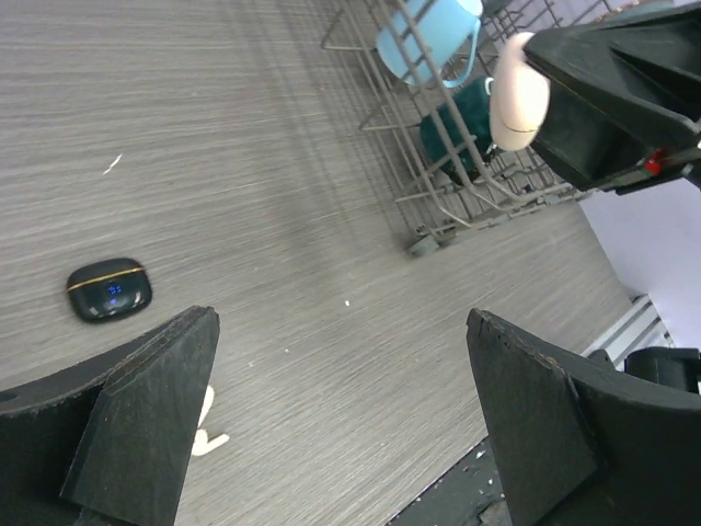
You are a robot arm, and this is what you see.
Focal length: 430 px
Let me know the depth of the surface at <363, 194>. Report lengths in centimetres.
48.3 centimeters.
Let me know the depth of the surface at <542, 32>. Report lengths in centimetres.
19.3 centimeters.
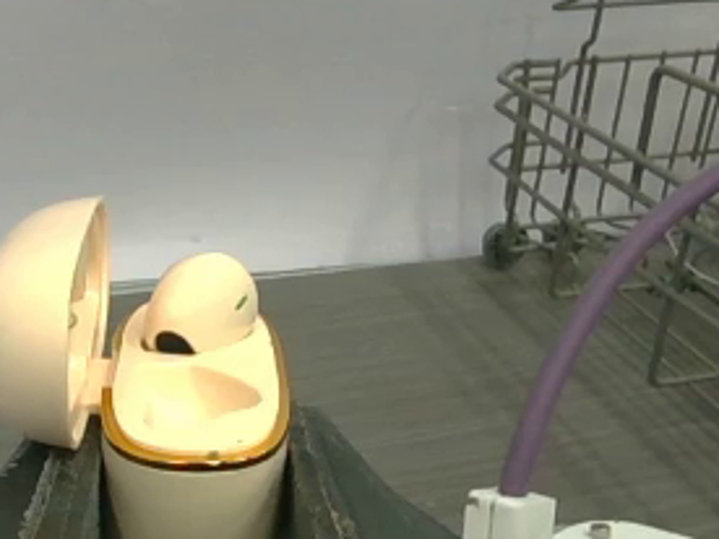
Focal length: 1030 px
Let me know the depth of the surface at <240, 167>. Report lengths in centimetres.
75.4 centimeters.
Let me know the depth of the surface at <386, 173>. Report lengths in centimetres.
80.5 centimeters.
